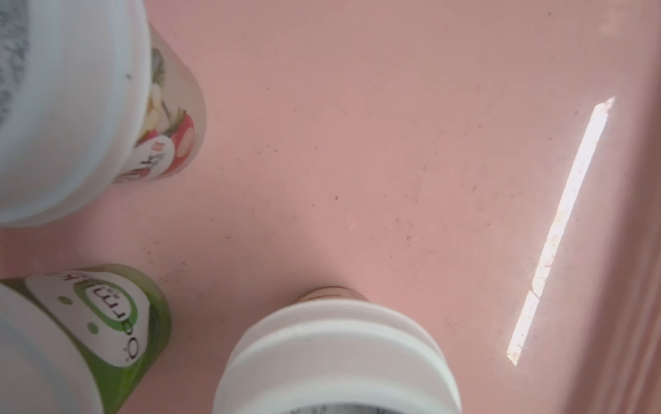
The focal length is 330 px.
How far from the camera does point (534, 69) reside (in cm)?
14.1

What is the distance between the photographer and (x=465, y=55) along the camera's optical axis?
0.140 m

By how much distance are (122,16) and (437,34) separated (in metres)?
0.113

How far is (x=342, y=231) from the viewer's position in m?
0.145

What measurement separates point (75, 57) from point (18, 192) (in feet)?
0.096

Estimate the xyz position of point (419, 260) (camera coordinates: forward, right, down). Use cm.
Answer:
(14.6, 4.0, 2.3)

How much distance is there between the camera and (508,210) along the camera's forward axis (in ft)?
0.475

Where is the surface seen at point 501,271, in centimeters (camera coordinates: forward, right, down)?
(14.7, 7.6, 2.7)

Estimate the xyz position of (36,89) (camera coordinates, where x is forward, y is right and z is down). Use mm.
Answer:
(62, -55, -20)

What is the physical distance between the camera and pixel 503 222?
145 millimetres

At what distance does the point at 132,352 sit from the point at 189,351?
0.129 feet

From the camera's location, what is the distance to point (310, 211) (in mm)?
144

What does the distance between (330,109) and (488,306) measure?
0.106 meters

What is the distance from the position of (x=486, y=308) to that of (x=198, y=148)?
0.142m

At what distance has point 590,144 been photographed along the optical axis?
0.143m

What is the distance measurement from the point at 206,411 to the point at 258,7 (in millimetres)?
171

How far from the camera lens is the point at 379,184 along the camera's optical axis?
14.3 centimetres

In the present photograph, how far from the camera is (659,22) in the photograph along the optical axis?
0.140 metres
